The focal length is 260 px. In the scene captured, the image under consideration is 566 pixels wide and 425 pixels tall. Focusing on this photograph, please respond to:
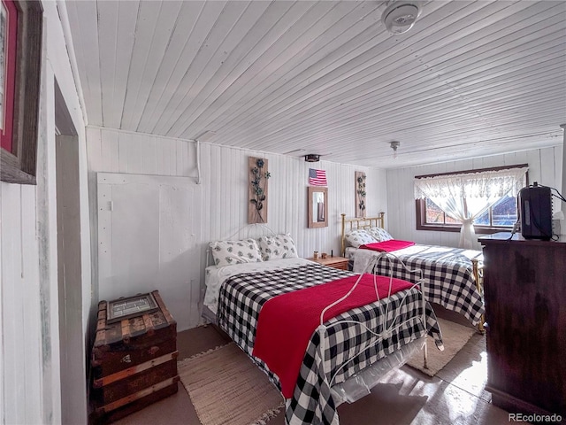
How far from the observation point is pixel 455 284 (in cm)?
306

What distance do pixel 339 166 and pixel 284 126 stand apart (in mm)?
2445

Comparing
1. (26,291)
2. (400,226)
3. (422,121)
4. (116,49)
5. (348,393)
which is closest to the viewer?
(26,291)

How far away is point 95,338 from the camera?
1.91 m

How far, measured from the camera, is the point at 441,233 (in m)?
4.90

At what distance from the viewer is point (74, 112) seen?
1.60 metres

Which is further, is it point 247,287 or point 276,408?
point 247,287

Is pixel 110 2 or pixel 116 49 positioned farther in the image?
pixel 116 49

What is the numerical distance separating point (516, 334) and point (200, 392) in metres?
2.42

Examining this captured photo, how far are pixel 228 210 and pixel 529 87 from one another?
316 centimetres

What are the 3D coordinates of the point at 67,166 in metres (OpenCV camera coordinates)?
(-1.37, -0.30, 1.63)

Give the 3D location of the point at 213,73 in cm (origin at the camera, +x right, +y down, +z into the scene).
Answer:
(-45, -89, 165)

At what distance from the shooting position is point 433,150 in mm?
3859

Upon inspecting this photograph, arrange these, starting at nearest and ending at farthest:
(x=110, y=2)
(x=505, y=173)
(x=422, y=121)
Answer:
(x=110, y=2) < (x=422, y=121) < (x=505, y=173)

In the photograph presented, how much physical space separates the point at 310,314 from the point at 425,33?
5.75 feet

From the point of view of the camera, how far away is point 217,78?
1.71m

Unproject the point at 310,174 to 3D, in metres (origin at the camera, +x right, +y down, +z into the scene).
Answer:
(0.48, -0.65, 4.42)

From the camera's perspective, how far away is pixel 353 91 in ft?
6.24

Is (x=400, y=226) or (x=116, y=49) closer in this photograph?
(x=116, y=49)

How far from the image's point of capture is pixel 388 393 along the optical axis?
2045 mm

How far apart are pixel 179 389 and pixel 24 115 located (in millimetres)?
2342

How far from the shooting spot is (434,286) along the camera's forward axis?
10.6ft

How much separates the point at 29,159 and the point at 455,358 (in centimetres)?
335
